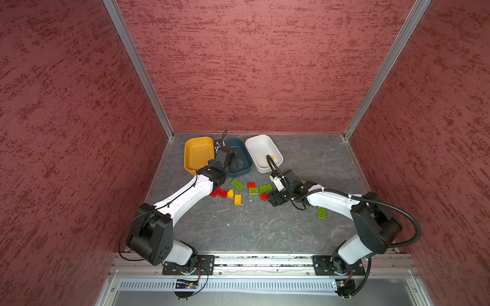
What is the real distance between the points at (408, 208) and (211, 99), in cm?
108.7
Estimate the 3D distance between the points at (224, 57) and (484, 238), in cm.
111.6
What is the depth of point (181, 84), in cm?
99.7
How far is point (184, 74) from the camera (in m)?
0.95
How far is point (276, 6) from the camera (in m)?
0.72
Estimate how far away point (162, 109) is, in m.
1.12
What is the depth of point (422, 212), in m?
0.73
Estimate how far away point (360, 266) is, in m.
0.75
